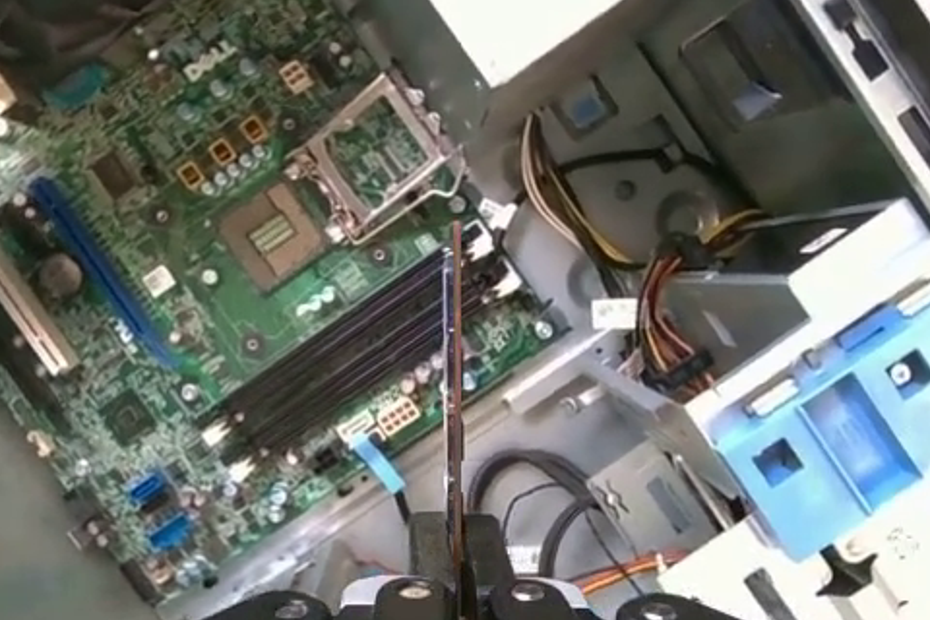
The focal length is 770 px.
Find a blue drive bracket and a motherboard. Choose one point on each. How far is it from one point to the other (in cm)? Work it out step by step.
Blue drive bracket: at (896, 398), depth ≈ 20.8 cm
Motherboard: at (181, 262), depth ≈ 36.7 cm
Difference across the image ≈ 24.6 cm
Depth difference = 36.7 - 20.8 = 15.9 cm
Distance = √(difference across the image² + depth difference²) = √(24.6² + 15.9²) = 29.3 cm
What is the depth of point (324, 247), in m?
0.361
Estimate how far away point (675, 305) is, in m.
0.337
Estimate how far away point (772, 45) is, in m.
0.213
